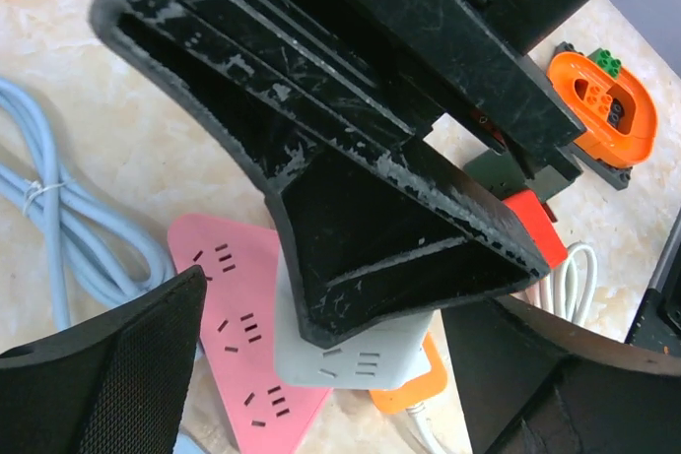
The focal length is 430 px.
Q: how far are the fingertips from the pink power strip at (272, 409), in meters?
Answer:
0.118 meters.
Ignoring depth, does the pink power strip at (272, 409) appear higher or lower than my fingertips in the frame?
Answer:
Lower.
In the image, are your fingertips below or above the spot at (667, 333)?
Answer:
Above.
